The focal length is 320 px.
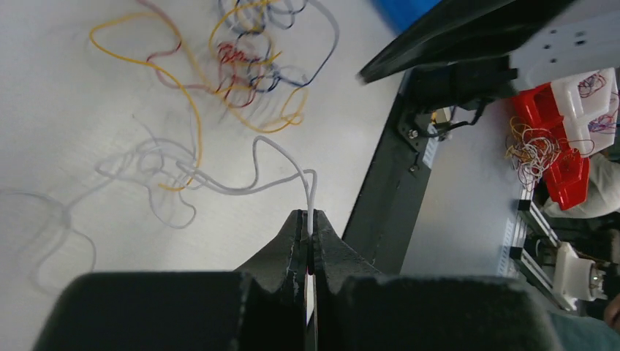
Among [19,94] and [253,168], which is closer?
[19,94]

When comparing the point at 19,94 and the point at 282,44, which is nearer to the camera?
the point at 19,94

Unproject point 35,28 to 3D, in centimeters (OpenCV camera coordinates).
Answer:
(-20.5, -10.5, 22.7)

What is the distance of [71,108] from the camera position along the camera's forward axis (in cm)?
23.7

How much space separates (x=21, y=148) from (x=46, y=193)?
0.114 ft

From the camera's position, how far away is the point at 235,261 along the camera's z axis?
12.44 inches

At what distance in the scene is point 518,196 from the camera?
2.566 feet

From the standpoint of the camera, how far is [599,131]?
755 mm

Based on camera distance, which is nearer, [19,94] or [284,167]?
[19,94]

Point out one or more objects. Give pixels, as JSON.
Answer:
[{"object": "white cable", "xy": [248, 189]}]

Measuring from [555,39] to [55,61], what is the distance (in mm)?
486

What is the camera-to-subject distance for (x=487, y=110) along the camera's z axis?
0.689 meters

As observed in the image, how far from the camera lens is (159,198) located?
0.900 feet

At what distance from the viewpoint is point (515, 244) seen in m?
0.758

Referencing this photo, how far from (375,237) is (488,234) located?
366 millimetres

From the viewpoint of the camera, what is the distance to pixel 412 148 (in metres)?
0.503

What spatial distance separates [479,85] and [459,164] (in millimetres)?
210

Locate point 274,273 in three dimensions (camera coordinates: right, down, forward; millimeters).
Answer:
(-10, 24, 74)
